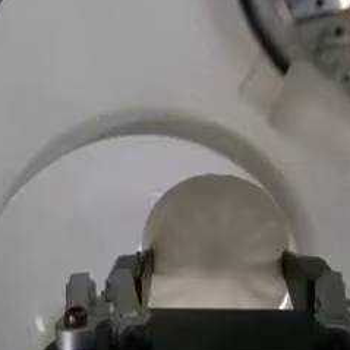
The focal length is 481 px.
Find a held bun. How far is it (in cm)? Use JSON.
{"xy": [216, 243], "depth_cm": 23.1}
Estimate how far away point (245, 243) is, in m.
0.230
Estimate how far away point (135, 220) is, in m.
0.475
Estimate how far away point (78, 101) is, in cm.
46.4
